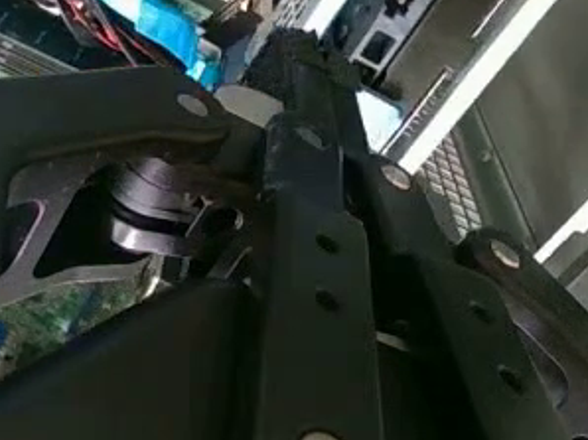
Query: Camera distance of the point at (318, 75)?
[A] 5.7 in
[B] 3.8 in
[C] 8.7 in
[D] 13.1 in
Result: A
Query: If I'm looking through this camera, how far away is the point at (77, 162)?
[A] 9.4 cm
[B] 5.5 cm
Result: A
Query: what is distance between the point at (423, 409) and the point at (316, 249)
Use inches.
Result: 0.8 in.
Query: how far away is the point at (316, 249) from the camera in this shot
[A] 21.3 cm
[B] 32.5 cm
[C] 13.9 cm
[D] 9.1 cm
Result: D
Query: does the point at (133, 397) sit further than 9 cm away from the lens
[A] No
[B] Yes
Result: A
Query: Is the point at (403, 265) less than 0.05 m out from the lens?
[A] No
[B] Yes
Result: A
